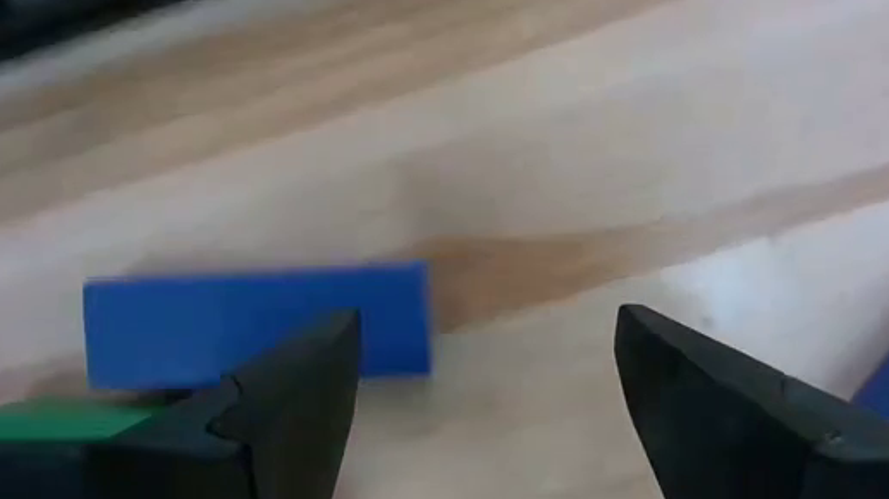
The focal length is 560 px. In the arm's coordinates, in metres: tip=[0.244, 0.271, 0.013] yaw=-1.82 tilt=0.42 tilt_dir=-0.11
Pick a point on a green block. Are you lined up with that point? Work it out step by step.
Green block: pixel (62, 420)
Going straight down, the gripper lands at: (492, 320)
Gap right in the picture ≈ -0.100 m
Gap up in the picture ≈ -0.022 m
Picture right, in the arm's axes = (cos(yaw), sin(yaw)) = (cos(-1.82), sin(-1.82)) = (-0.247, -0.969)
Picture up, in the arm's axes = (-sin(yaw), cos(yaw)) = (0.969, -0.247)
Move = gap right × picture right + gap up × picture up = -0.100 × (-0.247, -0.969) + (-0.022) × (0.969, -0.247) = (0.003, 0.102) m
Goal = tip + move = (0.244, 0.271) + (0.003, 0.102) = (0.247, 0.373) m
Length of the move = √(0.003² + 0.102²) = 0.102 m
Lined up (within 0.02 m)? 0.102 ≥ 0.02, so no
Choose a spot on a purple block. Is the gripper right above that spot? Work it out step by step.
Purple block: pixel (250, 326)
Going straight down, the gripper lands at: (492, 320)
Gap right in the picture ≈ -0.056 m
Gap up in the picture ≈ -0.001 m
Picture right, in the arm's axes = (cos(yaw), sin(yaw)) = (cos(-1.82), sin(-1.82)) = (-0.247, -0.969)
Picture up, in the arm's axes = (-sin(yaw), cos(yaw)) = (0.969, -0.247)
Move = gap right × picture right + gap up × picture up = -0.056 × (-0.247, -0.969) + (-0.001) × (0.969, -0.247) = (0.013, 0.055) m
Goal = tip + move = (0.244, 0.271) + (0.013, 0.055) = (0.257, 0.326) m
Length of the move = √(0.013² + 0.055²) = 0.057 m
Lined up (within 0.02 m)? 0.057 ≥ 0.02, so no
